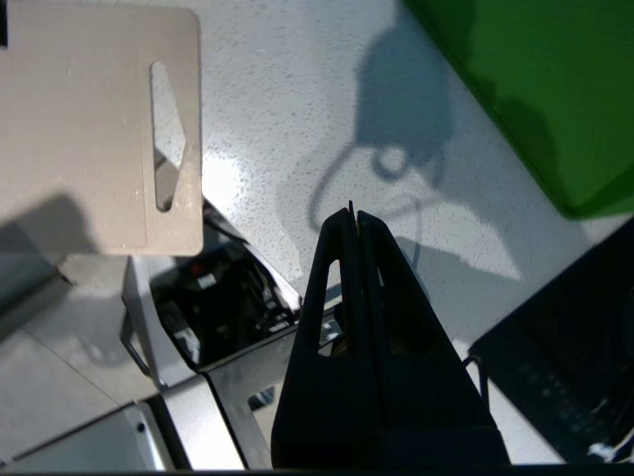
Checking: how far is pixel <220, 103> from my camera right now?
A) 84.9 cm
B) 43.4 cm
B
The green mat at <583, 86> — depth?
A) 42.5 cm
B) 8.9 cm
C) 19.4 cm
A
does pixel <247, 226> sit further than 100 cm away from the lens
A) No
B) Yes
A
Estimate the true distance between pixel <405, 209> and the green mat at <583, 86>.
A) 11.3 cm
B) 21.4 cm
B
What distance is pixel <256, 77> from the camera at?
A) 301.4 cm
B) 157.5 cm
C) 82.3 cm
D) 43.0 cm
D
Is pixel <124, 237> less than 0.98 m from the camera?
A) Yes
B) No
A
